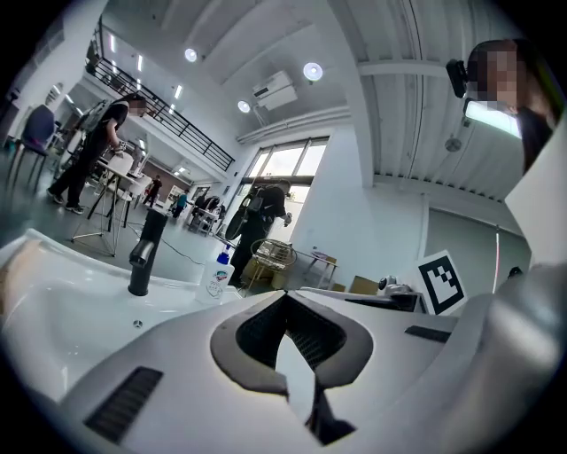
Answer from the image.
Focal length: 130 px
1. The spot at pixel (x=269, y=274) is how far from the camera (feet)? Answer in JSON.
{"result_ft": 7.1}
2. How far off is the spot at pixel (x=169, y=253) from whoever took this picture (feet)? Answer in JSON.
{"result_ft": 4.7}
3. How much depth separates the spot at pixel (x=366, y=252) from the spot at pixel (x=342, y=122) (feet)? Answer in JSON.
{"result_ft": 4.1}
